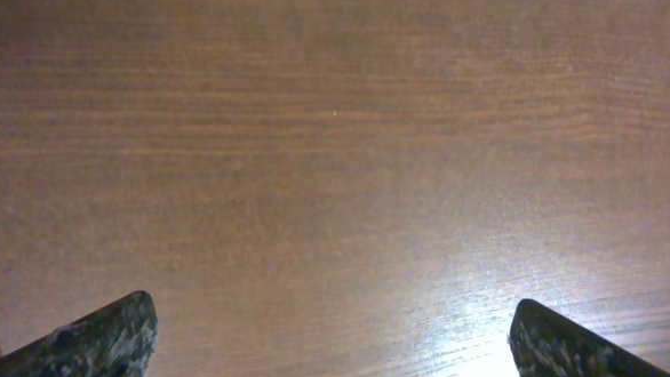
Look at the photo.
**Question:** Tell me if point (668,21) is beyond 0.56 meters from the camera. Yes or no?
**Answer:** no

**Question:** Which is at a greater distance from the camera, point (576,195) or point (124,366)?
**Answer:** point (576,195)

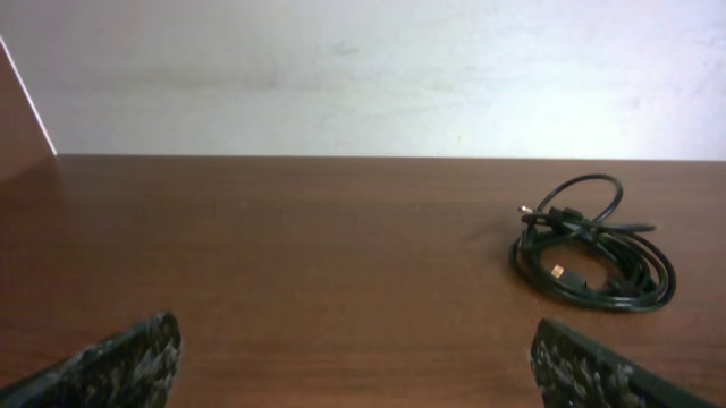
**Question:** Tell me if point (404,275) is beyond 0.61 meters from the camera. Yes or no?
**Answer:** no

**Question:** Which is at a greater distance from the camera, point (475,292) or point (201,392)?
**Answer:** point (475,292)

